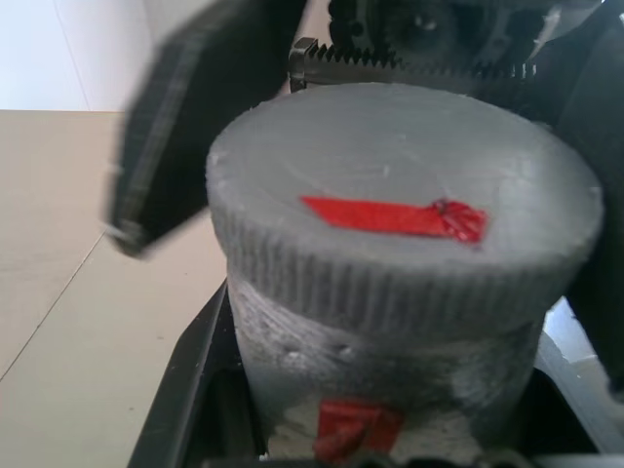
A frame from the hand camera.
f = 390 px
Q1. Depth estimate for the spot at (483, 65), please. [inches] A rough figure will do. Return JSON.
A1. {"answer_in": 3}

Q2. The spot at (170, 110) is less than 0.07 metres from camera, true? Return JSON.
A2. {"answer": true}

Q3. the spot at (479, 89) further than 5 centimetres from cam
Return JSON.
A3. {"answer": true}

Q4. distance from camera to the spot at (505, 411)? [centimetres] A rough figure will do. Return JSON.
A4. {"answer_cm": 6}

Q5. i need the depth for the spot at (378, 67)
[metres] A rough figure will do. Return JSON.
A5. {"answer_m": 0.09}

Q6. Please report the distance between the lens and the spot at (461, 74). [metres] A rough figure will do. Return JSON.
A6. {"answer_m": 0.08}

